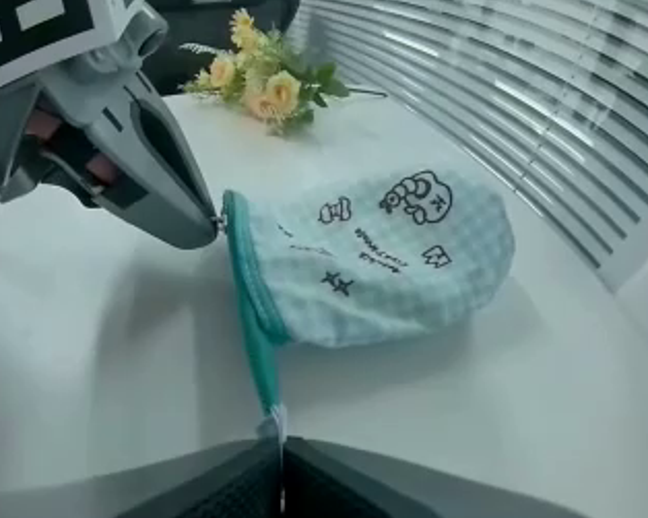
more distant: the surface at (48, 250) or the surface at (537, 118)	surface at (537, 118)
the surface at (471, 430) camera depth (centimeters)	16.5
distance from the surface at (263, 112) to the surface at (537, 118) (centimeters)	35.0
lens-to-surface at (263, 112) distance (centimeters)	37.7
